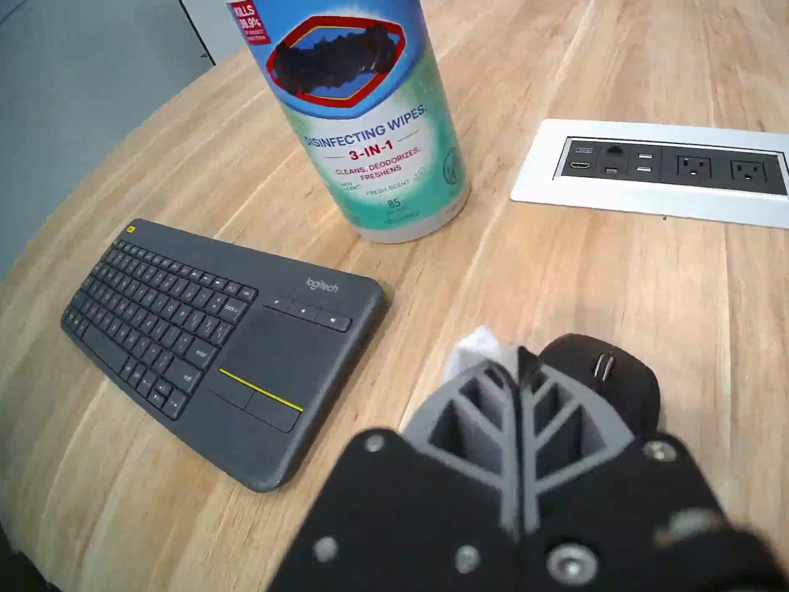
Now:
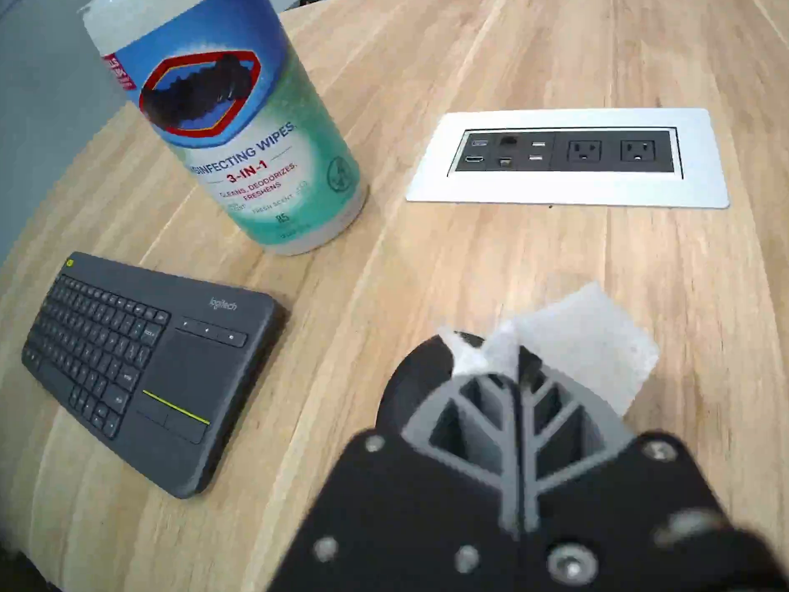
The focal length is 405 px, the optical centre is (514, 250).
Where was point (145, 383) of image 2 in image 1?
[223, 361]
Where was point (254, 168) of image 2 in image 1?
[379, 147]
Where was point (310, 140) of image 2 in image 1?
[435, 127]
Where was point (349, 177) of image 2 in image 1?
[460, 170]
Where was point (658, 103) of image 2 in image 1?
[761, 127]
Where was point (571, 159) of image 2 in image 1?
[680, 173]
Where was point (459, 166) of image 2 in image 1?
[564, 171]
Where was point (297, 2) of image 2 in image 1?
hidden
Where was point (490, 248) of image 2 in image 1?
[604, 252]
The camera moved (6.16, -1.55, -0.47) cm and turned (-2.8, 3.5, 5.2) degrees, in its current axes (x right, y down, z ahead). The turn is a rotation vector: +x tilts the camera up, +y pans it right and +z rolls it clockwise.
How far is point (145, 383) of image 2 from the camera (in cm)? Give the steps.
Same point in image 1: (223, 361)
Lens distortion: too large to triangulate
Depth by eye ≈ 23.8 cm
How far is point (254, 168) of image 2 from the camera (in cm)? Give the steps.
Same point in image 1: (379, 147)
Lens distortion: too large to triangulate
Depth by eye ≈ 24.5 cm
